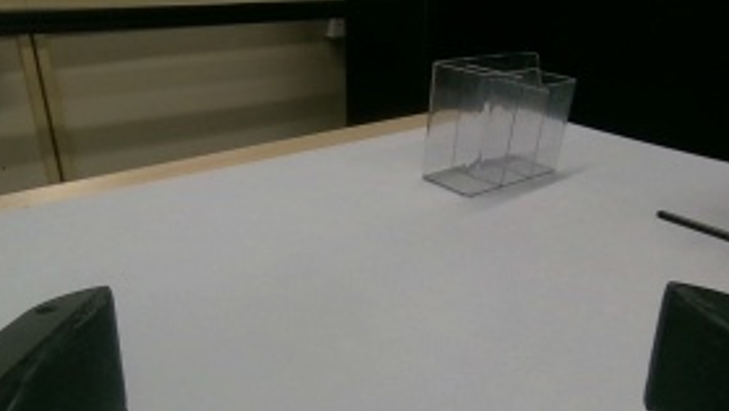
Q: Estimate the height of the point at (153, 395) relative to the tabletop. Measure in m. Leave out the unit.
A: 0.00
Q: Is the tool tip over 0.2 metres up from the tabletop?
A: no
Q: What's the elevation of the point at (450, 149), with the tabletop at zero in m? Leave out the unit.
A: 0.03
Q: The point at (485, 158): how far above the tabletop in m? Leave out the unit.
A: 0.03
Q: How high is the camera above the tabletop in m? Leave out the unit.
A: 0.18
